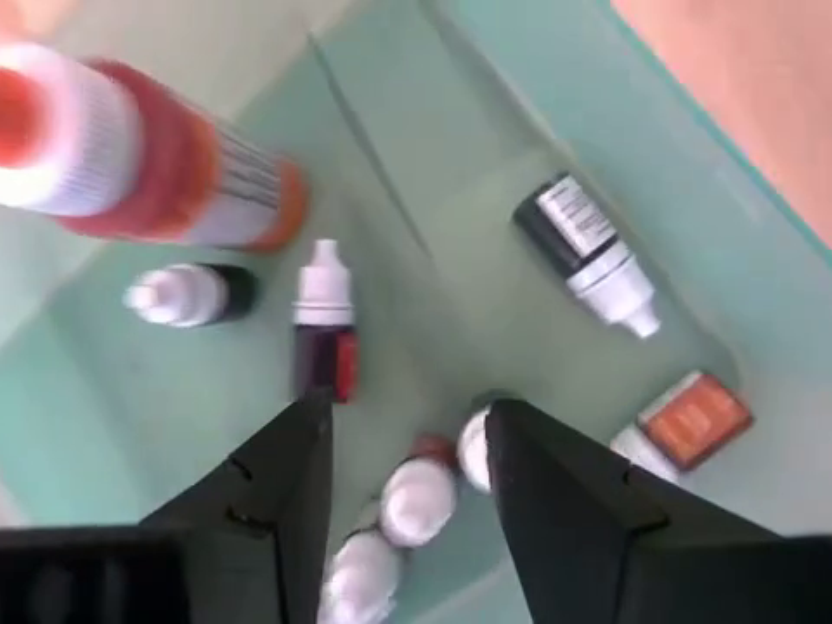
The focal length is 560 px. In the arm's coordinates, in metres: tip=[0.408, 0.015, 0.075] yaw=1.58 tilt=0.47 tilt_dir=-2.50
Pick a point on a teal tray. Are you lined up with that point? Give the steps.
Teal tray: pixel (779, 297)
Where the gripper would land: (459, 385)
Gap right in the picture ~ 0.086 m
Gap up in the picture ~ 0.025 m
Picture right, in the arm's axes = (cos(yaw), sin(yaw)) = (cos(1.58), sin(1.58)) = (-0.009, 1.000)
Picture up, in the arm's axes = (-sin(yaw), cos(yaw)) = (-1.000, -0.009)
Move = gap right * picture right + gap up * picture up = 0.086 * (-0.009, 1.000) + 0.025 * (-1.000, -0.009) = (-0.026, 0.086) m
Goal = tip + move = (0.408, 0.015) + (-0.026, 0.086) = (0.382, 0.101) m
Length of the move = sqrt((-0.026)**2 + 0.086**2) = 0.090 m
Lined up (within 0.02 m)? 0.090 >= 0.02, so no
